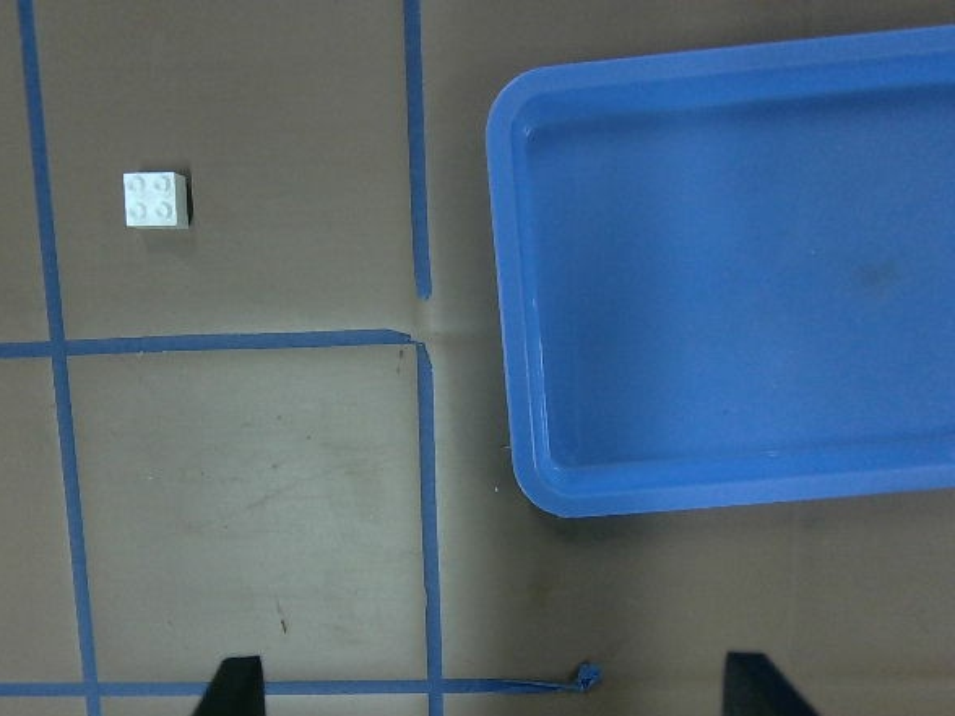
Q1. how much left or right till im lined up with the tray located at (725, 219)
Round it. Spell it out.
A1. right: sixteen centimetres

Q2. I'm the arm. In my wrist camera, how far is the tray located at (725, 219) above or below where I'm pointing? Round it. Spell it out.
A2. up: thirteen centimetres

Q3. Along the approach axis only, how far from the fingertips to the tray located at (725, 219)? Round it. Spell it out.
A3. thirty-two centimetres

